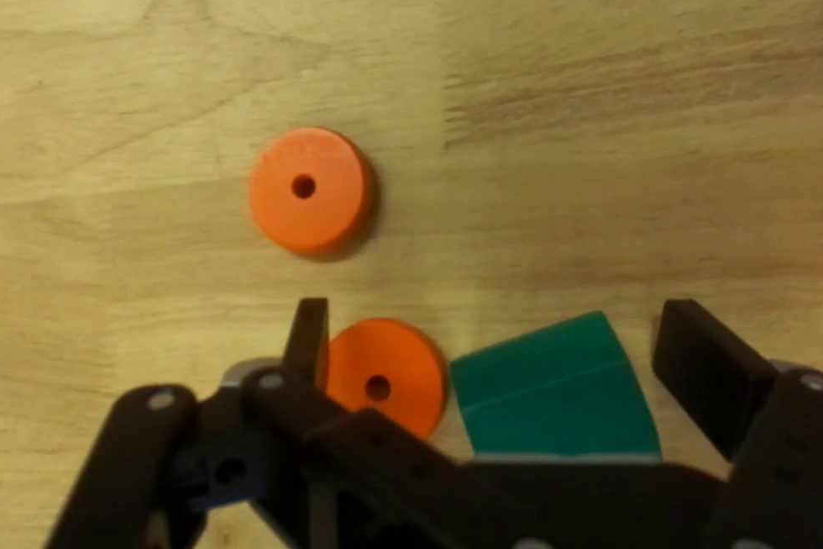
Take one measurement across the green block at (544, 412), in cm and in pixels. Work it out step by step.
Real span: about 3.9 cm
Edges: (468, 438), (637, 382)
Span in pixels = sqrt((637 - 468)^2 + (438 - 382)^2) = 178 px
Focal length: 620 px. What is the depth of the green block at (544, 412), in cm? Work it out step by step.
Distance from the camera = focal length * real span / span in pixels = 620 * 3.9 / 178 = 13.6 cm
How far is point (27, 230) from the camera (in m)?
0.21
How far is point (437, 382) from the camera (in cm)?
16.1
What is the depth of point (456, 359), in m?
0.17
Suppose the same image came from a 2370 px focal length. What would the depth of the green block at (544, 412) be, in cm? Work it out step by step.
Distance from the camera = focal length * real span / span in pixels = 2370 * 3.9 / 178 = 51.9 cm
